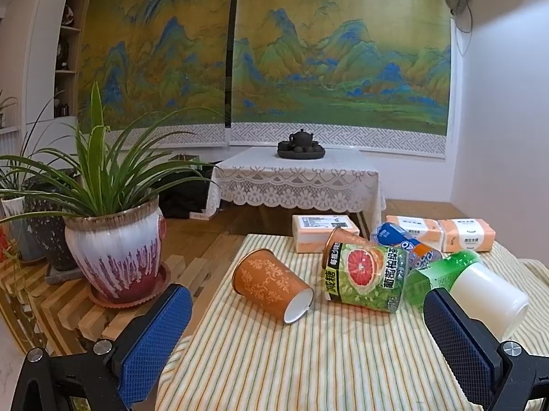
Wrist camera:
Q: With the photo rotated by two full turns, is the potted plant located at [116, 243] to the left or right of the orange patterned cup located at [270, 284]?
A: left
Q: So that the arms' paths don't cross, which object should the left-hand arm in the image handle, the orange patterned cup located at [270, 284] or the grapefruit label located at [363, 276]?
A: the orange patterned cup
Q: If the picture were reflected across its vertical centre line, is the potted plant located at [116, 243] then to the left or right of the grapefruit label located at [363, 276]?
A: right
